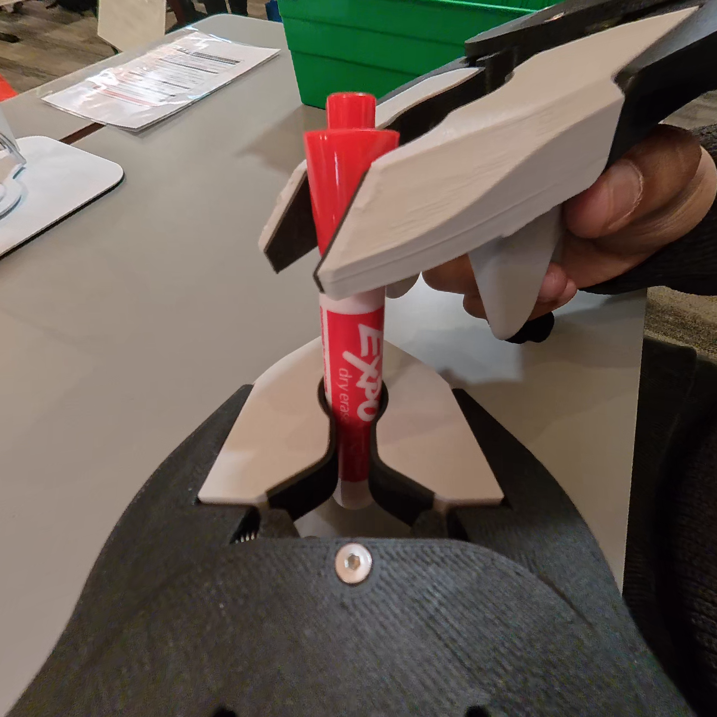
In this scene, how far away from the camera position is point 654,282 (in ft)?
0.545

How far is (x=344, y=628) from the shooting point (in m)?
0.043

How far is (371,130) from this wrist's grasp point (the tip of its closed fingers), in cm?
9.7

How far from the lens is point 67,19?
9.150 ft

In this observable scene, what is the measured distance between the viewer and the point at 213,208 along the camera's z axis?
10.97 inches

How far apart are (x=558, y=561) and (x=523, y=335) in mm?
131

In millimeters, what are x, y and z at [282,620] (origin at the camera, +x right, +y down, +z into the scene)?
(-11, 38, 44)

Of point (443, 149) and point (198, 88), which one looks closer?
point (443, 149)

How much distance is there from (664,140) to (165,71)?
24.53 inches

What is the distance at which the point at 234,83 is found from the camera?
1.361 ft

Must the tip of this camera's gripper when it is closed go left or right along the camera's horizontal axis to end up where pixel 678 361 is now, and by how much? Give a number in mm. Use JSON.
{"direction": "right", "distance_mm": 276}

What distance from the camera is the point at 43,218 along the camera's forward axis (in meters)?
0.267

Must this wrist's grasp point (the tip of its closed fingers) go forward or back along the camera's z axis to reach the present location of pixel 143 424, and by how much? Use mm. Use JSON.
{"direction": "forward", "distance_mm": 33}

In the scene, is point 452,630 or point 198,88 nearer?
point 452,630

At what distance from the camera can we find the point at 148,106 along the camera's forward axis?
38.0 cm

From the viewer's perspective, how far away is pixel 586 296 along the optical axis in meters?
0.223

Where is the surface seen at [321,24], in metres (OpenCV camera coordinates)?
(-0.037, -0.334, 0.300)

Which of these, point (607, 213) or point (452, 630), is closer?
point (452, 630)

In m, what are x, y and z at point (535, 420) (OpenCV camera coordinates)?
(0.104, 0.036, 0.177)

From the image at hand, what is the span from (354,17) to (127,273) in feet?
1.033

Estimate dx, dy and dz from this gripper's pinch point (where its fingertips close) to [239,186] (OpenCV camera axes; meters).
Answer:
(-0.116, -0.160, 0.152)

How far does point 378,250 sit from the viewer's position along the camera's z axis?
0.166 feet

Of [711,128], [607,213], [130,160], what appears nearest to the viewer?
[607,213]

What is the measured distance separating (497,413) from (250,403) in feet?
0.485

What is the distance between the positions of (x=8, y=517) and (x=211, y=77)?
54.9cm

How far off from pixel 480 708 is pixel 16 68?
13.321 ft

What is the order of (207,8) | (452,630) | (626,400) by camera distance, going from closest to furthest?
(452,630)
(626,400)
(207,8)
